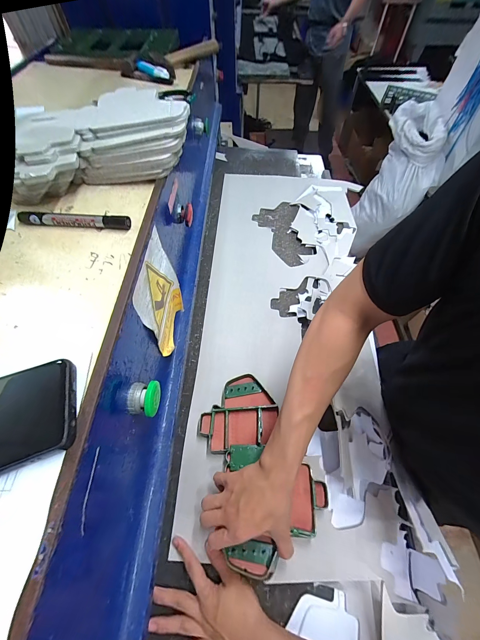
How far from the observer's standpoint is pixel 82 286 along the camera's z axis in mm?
286

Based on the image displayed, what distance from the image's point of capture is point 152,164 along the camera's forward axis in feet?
1.167

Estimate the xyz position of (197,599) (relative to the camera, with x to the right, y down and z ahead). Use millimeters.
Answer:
(-61, 405, 371)

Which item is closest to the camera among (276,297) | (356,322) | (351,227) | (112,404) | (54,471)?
(54,471)

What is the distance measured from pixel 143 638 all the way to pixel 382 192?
6.029ft

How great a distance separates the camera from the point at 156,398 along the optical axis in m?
0.294

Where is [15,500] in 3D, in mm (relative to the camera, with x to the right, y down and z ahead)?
(-159, 128, 182)

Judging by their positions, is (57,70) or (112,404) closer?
(112,404)

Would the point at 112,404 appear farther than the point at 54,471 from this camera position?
Yes

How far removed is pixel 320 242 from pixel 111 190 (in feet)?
1.944

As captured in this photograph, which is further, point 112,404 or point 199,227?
point 199,227

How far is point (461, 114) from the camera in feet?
4.050

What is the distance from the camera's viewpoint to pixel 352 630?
373 millimetres

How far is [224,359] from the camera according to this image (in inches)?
24.08

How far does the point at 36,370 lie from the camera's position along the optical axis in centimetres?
21.7

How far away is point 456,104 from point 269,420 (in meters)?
1.801

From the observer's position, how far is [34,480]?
0.613 feet

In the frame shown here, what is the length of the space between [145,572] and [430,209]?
0.512m

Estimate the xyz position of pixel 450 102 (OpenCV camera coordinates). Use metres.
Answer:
(1.079, -1.113, 1.314)

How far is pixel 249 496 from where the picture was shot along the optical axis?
0.346 meters

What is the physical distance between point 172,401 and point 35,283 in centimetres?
24.2

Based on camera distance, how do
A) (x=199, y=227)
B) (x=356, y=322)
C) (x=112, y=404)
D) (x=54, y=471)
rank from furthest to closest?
(x=199, y=227) > (x=356, y=322) > (x=112, y=404) > (x=54, y=471)

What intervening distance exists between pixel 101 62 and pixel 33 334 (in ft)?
2.351
